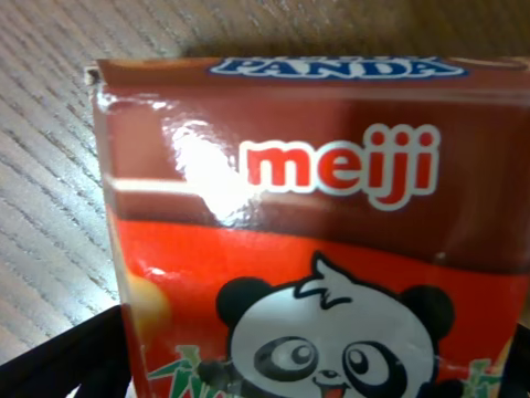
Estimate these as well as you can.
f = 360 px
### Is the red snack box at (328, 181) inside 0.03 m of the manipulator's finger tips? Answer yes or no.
No

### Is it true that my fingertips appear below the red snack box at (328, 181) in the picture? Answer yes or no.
Yes

